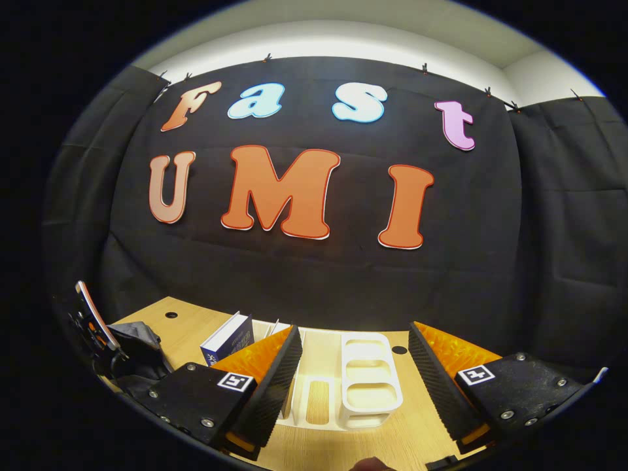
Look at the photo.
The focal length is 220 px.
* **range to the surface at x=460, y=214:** 57.4 cm
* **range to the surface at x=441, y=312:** 61.5 cm
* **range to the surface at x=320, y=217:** 61.3 cm
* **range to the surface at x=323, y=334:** 39.0 cm
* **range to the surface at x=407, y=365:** 45.3 cm
